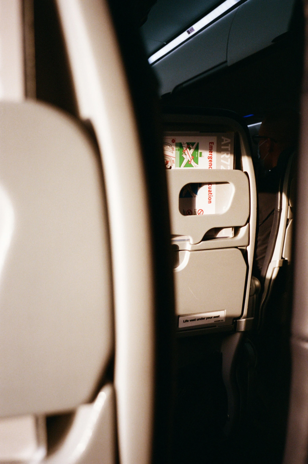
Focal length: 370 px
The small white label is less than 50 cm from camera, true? No.
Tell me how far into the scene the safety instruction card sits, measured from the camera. 104.9 cm.
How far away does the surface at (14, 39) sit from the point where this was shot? 40.2 cm.
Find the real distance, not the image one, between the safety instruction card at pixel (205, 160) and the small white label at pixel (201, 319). 47.2 cm.
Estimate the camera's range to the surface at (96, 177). 39.6 cm.
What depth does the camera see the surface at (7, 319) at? 38.7 cm.
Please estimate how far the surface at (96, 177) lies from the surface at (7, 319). 17.7 cm.
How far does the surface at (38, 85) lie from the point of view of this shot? 42.3 cm.
